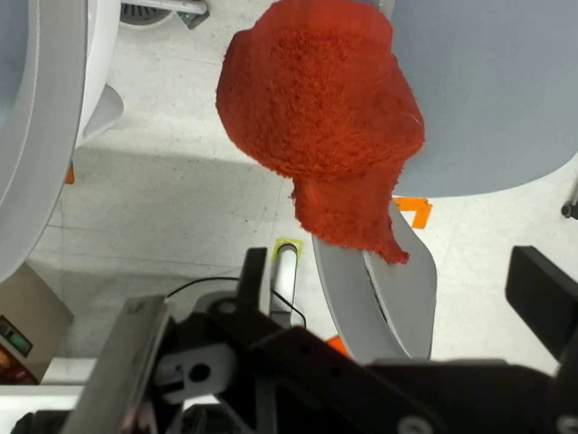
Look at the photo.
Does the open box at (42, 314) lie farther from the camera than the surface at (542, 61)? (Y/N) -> Y
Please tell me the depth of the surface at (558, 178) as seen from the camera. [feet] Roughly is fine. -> 4 ft
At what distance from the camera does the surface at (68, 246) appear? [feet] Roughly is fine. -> 4 ft
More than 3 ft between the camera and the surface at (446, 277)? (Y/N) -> Y
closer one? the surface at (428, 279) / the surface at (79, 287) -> The surface at (428, 279)
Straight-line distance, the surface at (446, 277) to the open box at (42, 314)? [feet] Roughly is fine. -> 4 ft
